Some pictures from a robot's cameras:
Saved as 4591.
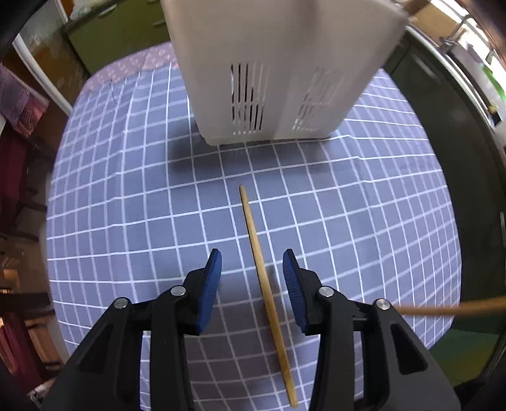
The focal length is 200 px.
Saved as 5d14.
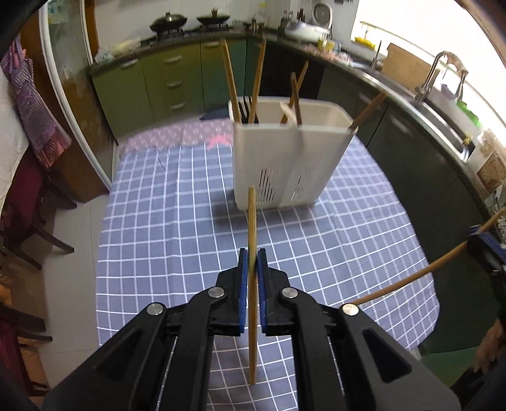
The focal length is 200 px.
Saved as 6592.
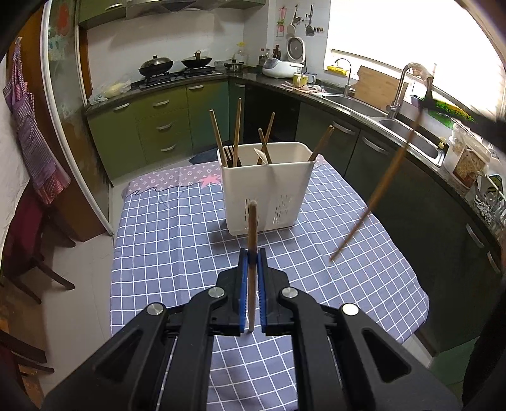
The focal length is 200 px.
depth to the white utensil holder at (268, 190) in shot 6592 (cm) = 29
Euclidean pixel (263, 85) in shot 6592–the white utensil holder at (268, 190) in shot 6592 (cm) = 119
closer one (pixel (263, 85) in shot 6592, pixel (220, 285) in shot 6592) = pixel (220, 285) in shot 6592
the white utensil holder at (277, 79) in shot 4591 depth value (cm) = 10
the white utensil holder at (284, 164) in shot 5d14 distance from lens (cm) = 22
